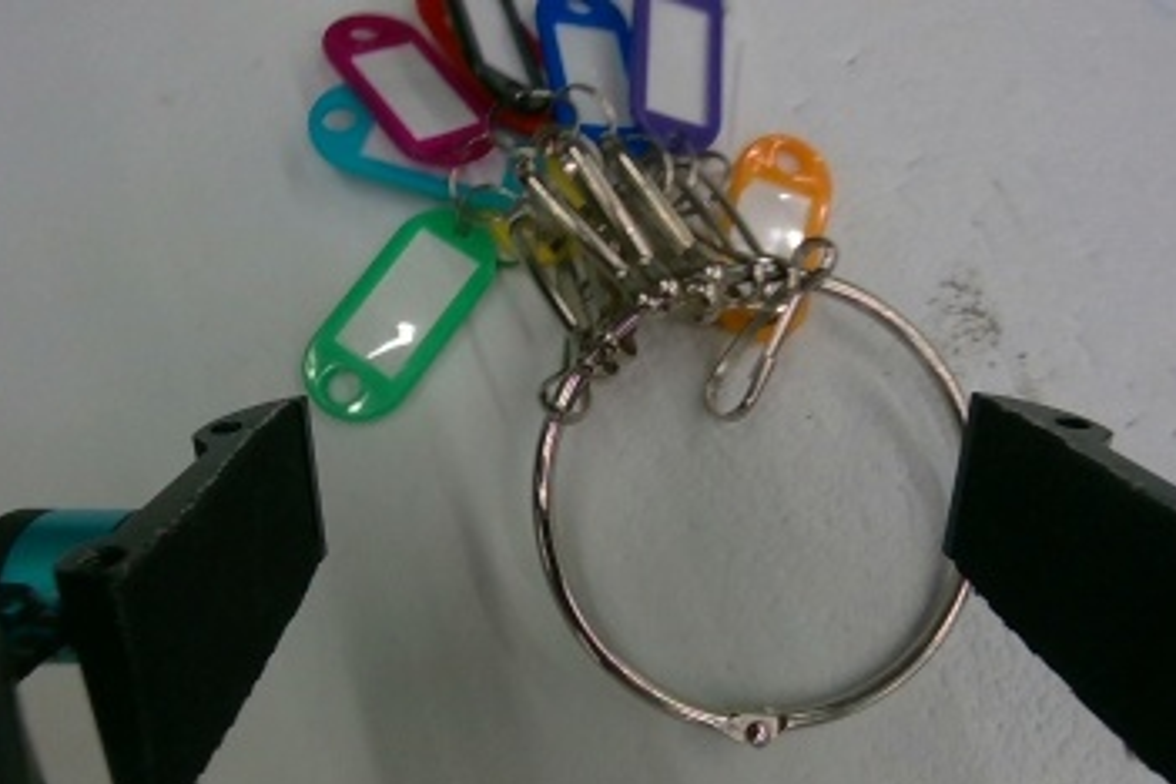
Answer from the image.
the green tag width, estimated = 2.2 centimetres
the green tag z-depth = 14.5 centimetres
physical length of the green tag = 4.8 centimetres
